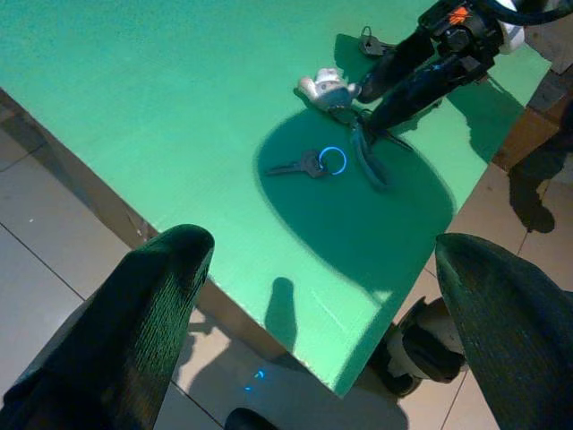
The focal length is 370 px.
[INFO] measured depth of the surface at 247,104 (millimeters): 296
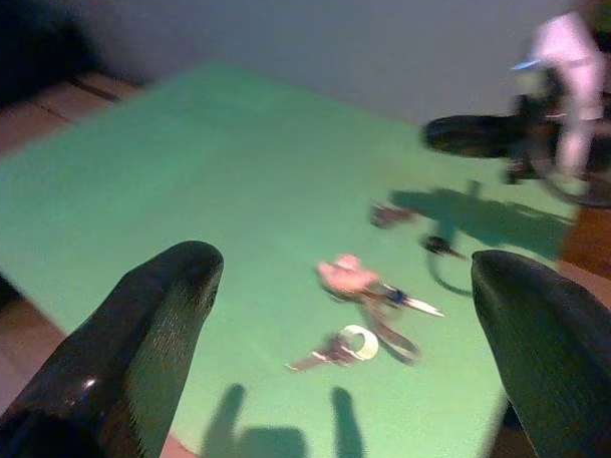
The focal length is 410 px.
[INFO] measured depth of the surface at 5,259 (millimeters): 376
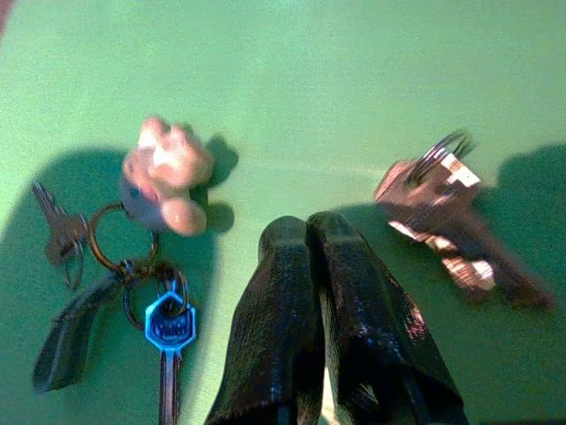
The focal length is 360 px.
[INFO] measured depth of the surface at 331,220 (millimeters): 90
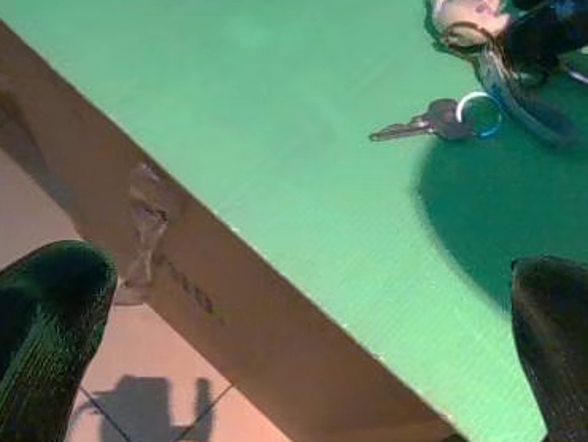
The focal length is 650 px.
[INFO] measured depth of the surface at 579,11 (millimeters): 305
